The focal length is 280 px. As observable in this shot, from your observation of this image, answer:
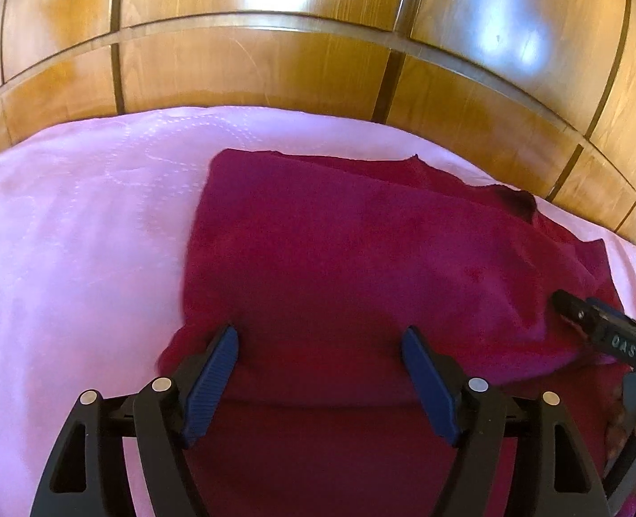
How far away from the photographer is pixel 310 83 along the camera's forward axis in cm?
29.6

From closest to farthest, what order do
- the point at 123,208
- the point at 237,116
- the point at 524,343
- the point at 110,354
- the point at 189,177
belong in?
the point at 110,354 → the point at 524,343 → the point at 123,208 → the point at 189,177 → the point at 237,116

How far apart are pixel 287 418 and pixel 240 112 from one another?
0.306 m

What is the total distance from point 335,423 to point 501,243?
14.8 cm

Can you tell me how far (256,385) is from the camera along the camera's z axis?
0.097m

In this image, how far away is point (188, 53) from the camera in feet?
0.829

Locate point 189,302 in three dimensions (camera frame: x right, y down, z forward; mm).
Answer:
(-59, 20, 116)

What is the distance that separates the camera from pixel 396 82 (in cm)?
28.8

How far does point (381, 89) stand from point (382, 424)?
35.3cm

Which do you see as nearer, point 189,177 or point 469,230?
point 469,230

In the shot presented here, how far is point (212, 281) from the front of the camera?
4.75 inches

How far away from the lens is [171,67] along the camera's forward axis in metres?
0.262

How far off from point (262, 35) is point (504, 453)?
16.90 inches

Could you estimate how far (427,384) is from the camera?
0.266 ft

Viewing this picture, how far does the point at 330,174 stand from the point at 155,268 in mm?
116

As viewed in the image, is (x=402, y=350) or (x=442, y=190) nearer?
(x=402, y=350)

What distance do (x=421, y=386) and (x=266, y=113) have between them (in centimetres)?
30.7

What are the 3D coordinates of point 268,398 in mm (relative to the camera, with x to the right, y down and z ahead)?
(-19, 54, 95)

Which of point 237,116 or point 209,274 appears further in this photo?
point 237,116

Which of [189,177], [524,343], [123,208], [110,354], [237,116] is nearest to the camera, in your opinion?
[110,354]

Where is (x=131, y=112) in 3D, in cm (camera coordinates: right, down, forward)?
(-28.0, -21.9, 29.9)

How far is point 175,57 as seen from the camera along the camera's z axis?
0.830 feet

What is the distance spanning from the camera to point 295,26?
0.785 ft
